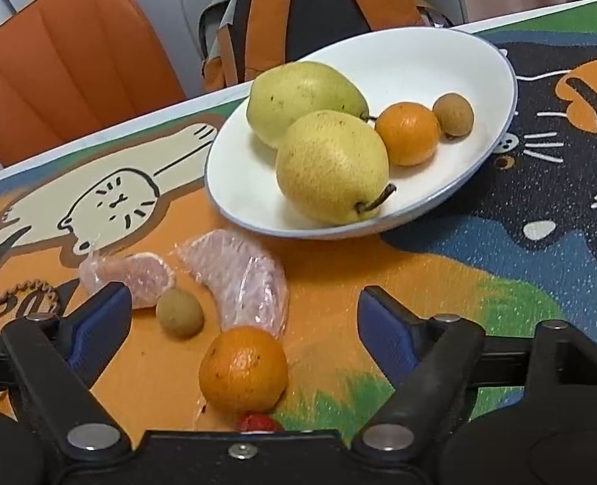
Query: Ranking the cartoon-cat table mat @ column 563, row 266 and the small round tan longan-like fruit @ column 180, row 313 by distance from the camera, which comes out farther?
Result: The small round tan longan-like fruit.
Query: The white oval plate @ column 462, row 64 farther than the round orange mandarin @ column 242, row 366 by? (in millimeters)
Result: Around 95 mm.
Query: How far is the point at column 155, row 335 from me, looking through this camera? (in millimeters)
Result: Around 294 mm.
